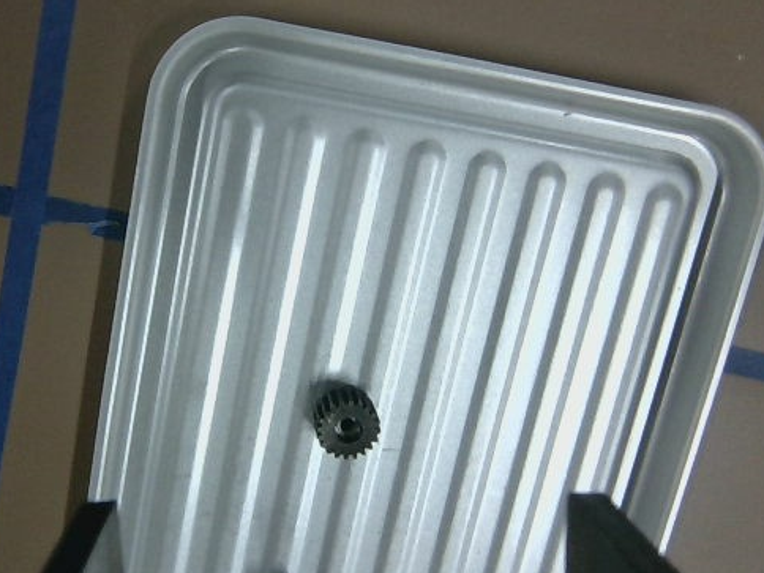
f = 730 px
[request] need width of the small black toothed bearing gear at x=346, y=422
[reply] About 0.8 inches across.
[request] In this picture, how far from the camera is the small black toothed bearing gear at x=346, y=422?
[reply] Approximately 9.7 inches.
